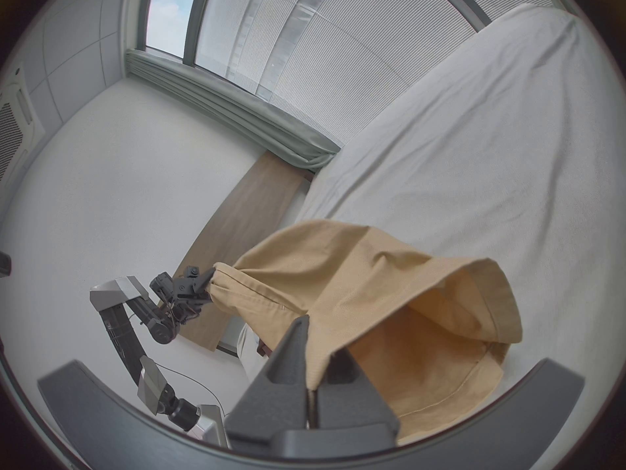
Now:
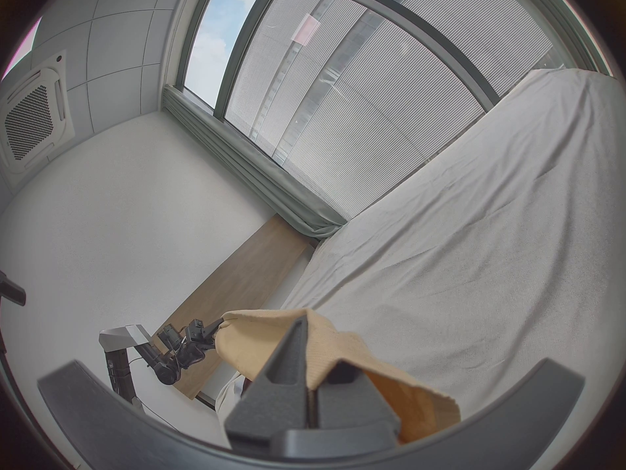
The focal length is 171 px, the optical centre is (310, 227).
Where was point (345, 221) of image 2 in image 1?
[339, 148]
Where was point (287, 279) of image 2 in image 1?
[287, 214]
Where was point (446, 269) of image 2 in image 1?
[457, 147]
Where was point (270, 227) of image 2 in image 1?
[263, 165]
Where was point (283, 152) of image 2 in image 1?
[267, 87]
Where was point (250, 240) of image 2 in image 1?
[243, 180]
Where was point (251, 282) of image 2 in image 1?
[251, 221]
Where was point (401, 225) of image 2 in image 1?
[401, 129]
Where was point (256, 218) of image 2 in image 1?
[247, 157]
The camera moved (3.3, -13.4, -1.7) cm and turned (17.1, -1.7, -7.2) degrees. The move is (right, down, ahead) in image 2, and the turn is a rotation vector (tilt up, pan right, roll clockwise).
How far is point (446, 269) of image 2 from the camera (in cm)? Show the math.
In image 1: (457, 147)
Lens distortion: too large to triangulate
Estimated depth ~ 30.4 cm
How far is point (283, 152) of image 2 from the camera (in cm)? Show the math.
In image 1: (267, 87)
Lens distortion: too large to triangulate
Estimated depth ~ 138.0 cm
